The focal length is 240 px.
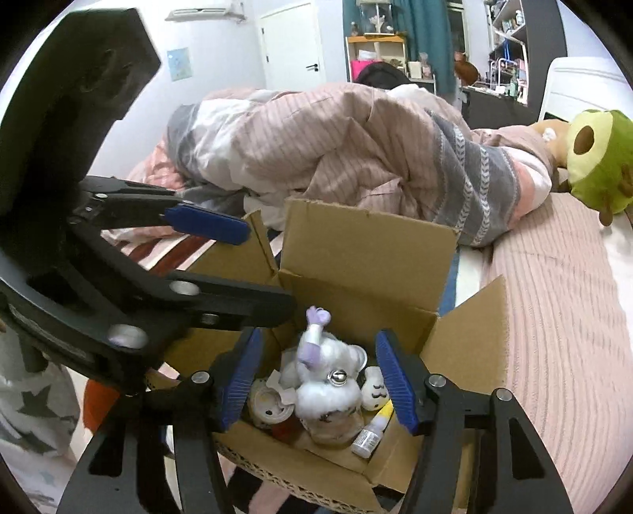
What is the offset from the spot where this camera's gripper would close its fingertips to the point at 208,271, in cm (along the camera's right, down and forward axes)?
(-7.5, -3.6, 2.8)

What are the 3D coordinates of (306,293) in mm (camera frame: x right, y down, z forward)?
(-9, 23, 236)

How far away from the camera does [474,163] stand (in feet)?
0.891

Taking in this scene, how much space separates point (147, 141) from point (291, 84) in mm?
2017

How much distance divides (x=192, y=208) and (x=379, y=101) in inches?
12.67

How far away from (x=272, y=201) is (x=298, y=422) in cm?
39.4

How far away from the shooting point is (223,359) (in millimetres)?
88

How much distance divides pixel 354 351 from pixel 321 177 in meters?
0.274

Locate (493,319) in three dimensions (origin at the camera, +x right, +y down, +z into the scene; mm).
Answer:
(92, 26, 100)

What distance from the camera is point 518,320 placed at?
19.4 centimetres

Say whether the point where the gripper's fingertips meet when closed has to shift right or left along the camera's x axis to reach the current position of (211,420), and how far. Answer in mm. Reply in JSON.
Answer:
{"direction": "left", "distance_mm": 33}

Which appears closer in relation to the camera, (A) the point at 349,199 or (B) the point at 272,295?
(B) the point at 272,295

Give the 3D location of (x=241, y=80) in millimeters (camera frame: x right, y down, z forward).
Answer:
(-965, -2456, 2330)

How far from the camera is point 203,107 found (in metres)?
0.453

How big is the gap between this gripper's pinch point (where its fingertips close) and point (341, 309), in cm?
10.2

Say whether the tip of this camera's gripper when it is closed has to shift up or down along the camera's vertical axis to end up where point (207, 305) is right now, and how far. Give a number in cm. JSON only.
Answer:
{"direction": "up", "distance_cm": 2.5}

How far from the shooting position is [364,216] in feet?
0.619

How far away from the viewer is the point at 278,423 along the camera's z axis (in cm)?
19.4

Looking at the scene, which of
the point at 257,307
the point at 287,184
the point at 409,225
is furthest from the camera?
the point at 287,184

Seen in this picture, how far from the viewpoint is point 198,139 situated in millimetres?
439

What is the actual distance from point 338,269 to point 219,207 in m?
0.399

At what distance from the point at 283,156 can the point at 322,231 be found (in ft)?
0.728

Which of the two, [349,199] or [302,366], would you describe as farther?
[349,199]

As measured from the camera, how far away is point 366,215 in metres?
0.187

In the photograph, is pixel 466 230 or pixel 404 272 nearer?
pixel 404 272

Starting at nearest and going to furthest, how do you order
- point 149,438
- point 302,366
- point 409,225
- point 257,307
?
point 149,438 → point 257,307 → point 409,225 → point 302,366

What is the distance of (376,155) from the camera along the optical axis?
14.26 inches
